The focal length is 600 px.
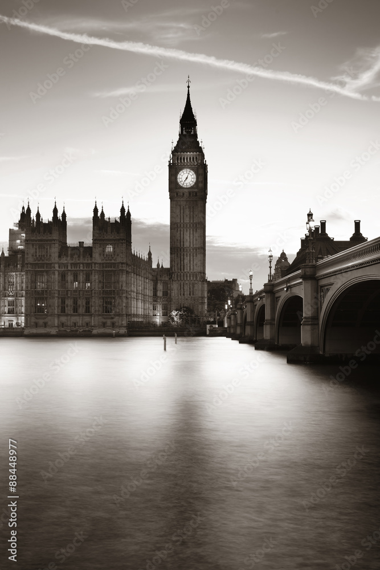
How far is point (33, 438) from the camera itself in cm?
1317

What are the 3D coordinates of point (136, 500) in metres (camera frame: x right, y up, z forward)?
(-0.75, -3.02, 8.48)

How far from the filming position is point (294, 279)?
136 feet

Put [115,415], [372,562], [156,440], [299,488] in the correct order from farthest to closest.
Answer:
1. [115,415]
2. [156,440]
3. [299,488]
4. [372,562]

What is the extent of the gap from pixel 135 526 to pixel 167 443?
5.13 m

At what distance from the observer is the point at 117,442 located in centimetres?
1264

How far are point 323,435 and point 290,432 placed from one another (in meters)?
0.74

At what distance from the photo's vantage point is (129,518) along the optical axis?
773 centimetres

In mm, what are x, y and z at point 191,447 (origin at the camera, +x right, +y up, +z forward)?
(23, -3278, 12234)

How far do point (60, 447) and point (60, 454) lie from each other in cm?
65

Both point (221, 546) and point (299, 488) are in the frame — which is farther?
point (299, 488)

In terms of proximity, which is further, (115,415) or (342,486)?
(115,415)

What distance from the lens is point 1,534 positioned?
282 inches

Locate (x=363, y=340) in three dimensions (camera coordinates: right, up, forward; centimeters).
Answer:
(1045, -335, 3650)

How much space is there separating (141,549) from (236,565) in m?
1.09

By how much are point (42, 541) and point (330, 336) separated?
30201 millimetres

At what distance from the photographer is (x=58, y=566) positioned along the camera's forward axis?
6.34 meters

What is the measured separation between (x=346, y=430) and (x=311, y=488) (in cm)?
539

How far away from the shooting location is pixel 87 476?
9867 millimetres

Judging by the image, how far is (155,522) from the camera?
7.57 m

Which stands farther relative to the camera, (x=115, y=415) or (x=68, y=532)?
(x=115, y=415)

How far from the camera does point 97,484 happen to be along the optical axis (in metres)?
9.31

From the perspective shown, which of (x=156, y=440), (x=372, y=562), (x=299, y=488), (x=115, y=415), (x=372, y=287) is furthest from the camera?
(x=372, y=287)
